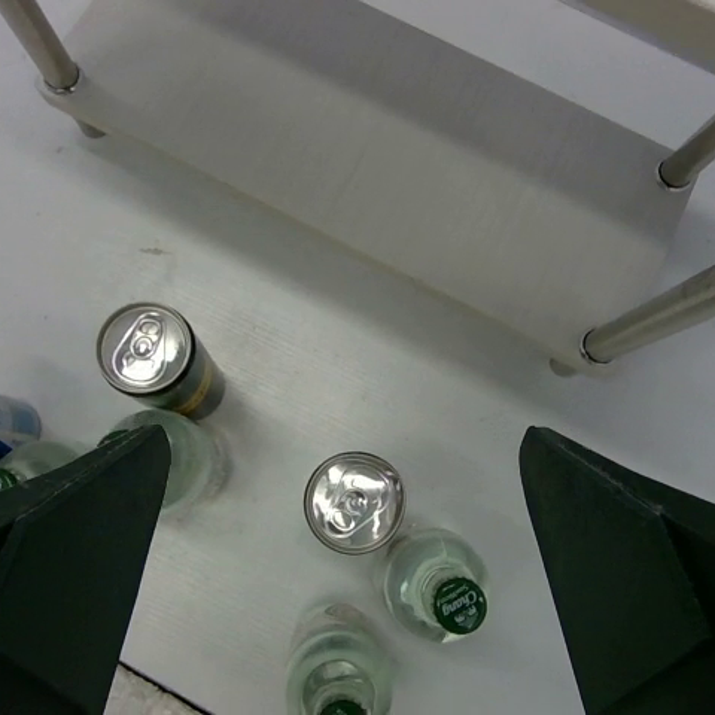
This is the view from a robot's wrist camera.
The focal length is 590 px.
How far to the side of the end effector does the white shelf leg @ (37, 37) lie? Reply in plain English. My estimate is 21.3 cm left.
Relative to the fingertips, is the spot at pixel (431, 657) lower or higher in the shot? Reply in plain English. In the shot, the spot at pixel (431, 657) appears lower than the fingertips.
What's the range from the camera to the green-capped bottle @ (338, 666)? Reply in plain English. Looks like 31.5 cm.
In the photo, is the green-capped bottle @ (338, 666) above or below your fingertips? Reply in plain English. The green-capped bottle @ (338, 666) appears below the fingertips in the photo.
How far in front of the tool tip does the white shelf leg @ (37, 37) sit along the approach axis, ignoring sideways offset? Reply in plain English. About 34.6 cm along the axis.
